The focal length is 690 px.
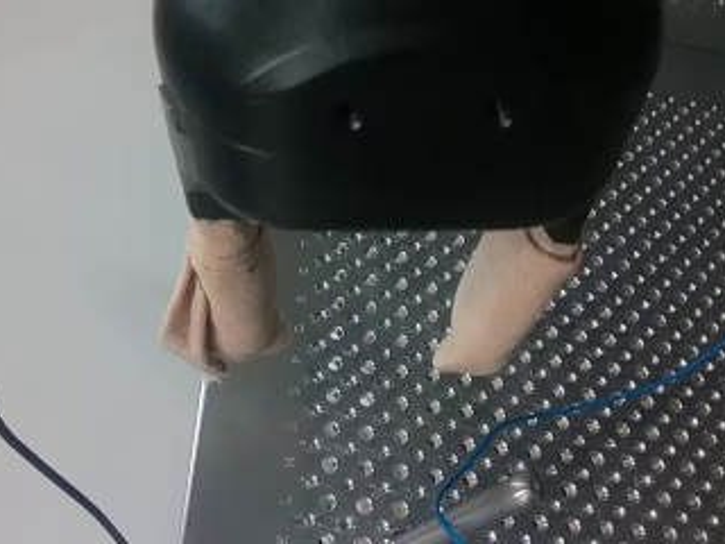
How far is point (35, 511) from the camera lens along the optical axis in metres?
0.332

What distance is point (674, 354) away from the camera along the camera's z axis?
46.2 centimetres

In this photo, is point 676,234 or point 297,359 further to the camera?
point 676,234

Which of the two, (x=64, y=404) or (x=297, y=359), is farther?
(x=297, y=359)

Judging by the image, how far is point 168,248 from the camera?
0.422 metres

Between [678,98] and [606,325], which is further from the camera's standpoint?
[678,98]

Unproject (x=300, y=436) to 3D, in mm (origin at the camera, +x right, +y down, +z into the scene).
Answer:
(-34, 91, 377)

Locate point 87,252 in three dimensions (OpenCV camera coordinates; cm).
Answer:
(-16.5, -1.2, 40.7)

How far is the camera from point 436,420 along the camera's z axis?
39.9 cm

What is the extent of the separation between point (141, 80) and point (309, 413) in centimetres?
26.8

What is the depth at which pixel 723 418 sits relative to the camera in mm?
447

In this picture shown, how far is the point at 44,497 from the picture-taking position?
1.103 ft

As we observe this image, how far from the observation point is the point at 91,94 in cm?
46.7

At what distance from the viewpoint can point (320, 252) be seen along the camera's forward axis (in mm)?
438

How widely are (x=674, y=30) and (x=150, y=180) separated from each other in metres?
0.480

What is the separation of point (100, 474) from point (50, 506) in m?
0.027

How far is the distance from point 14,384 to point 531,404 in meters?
0.294

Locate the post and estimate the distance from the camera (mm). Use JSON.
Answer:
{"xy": [481, 511], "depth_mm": 252}
